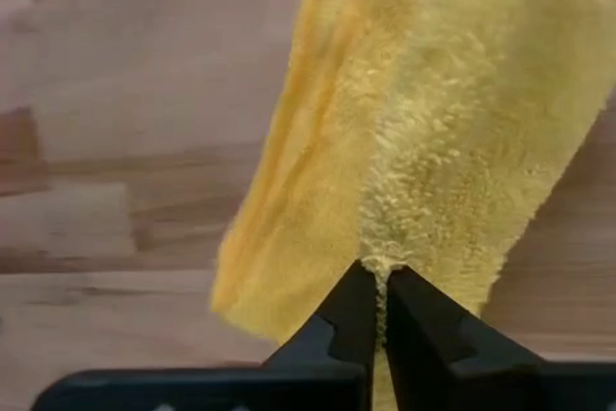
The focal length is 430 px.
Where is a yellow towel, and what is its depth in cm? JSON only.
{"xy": [373, 246], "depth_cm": 10.6}
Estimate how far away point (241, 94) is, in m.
0.168
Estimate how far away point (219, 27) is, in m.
0.166
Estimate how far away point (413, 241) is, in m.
0.111
